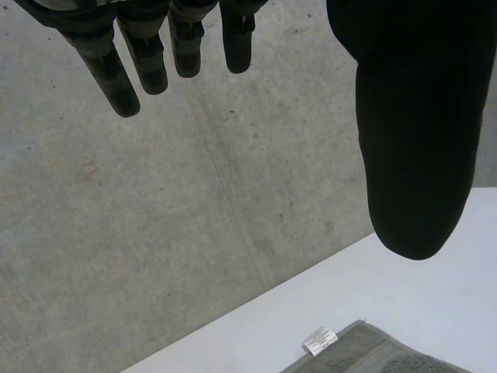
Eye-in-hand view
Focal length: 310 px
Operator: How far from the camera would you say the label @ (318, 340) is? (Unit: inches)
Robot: Approx. 17.8 in
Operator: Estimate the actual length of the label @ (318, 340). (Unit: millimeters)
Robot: Approx. 49 mm
